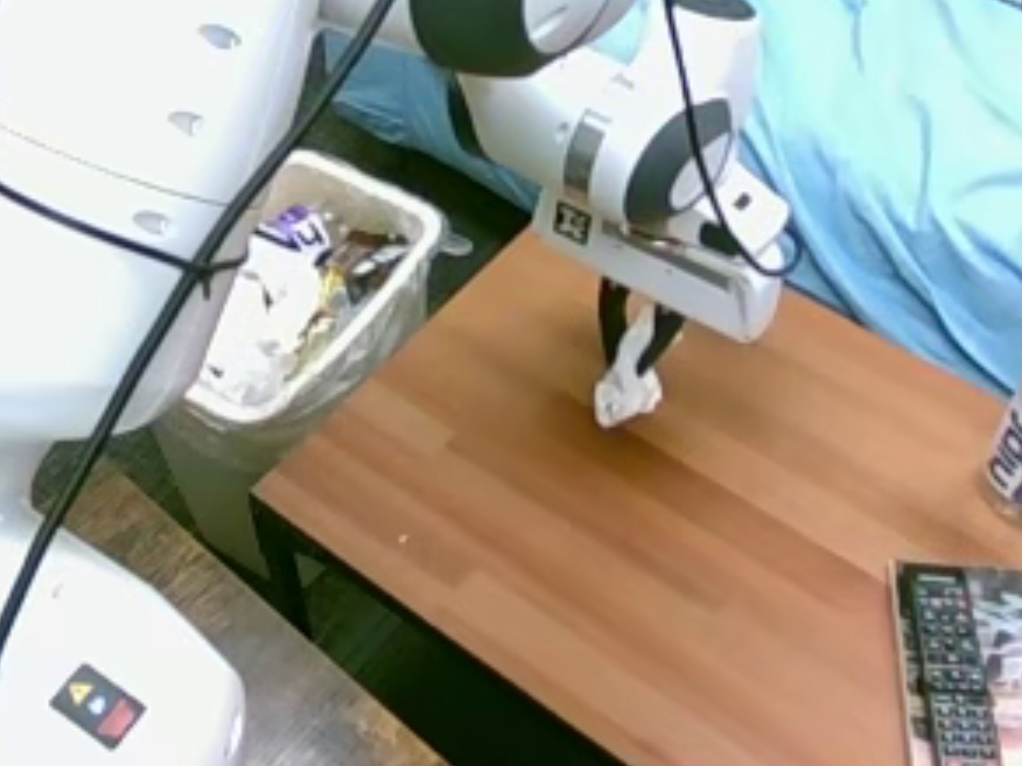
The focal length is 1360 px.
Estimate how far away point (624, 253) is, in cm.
104.2
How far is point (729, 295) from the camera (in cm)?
99.8
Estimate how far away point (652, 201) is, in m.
0.859
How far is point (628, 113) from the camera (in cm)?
85.0
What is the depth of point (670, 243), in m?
1.001
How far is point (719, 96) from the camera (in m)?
0.884
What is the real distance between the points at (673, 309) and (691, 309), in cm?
2.3
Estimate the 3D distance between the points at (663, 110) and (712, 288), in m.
0.203
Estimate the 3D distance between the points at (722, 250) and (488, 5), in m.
0.530
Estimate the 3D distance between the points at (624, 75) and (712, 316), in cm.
23.4
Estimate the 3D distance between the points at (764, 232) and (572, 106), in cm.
19.0
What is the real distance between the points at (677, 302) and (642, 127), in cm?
22.7
